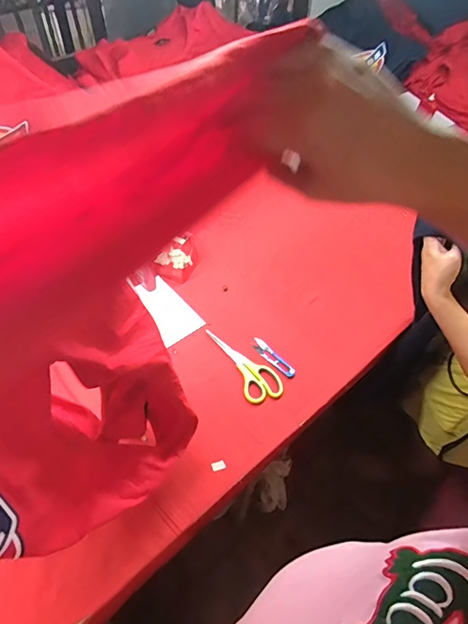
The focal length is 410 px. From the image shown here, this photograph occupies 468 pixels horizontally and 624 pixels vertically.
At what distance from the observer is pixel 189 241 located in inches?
33.38

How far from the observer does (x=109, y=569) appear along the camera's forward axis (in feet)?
1.852

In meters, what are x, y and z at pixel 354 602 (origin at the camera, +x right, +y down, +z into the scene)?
(0.083, 0.200, 0.281)

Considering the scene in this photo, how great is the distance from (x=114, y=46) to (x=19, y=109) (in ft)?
1.250

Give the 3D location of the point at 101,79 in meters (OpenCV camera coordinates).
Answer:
(-0.359, -0.631, 1.108)

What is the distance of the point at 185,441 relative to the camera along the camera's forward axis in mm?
606

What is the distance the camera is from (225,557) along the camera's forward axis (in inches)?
49.39

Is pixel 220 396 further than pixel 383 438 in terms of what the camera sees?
No

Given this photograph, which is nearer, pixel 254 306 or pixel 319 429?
pixel 254 306

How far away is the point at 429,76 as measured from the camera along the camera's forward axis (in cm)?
127.8

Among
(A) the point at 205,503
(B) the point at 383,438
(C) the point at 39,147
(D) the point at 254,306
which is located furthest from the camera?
(B) the point at 383,438

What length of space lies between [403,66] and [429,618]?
150.7cm

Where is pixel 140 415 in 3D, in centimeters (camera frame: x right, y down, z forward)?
(-13.9, 15.4, 60.4)

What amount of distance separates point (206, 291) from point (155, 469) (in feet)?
1.528

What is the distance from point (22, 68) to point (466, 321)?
1.021 metres

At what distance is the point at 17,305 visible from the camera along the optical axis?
40.3 centimetres

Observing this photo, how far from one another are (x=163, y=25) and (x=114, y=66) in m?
0.223

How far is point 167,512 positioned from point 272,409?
0.783 feet

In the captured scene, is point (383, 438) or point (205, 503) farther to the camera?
point (383, 438)

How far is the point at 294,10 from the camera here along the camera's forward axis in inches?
64.51

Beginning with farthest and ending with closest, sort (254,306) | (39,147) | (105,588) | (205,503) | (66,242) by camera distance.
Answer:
(254,306), (205,503), (105,588), (66,242), (39,147)

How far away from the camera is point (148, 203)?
379mm

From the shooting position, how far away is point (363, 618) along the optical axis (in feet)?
0.869
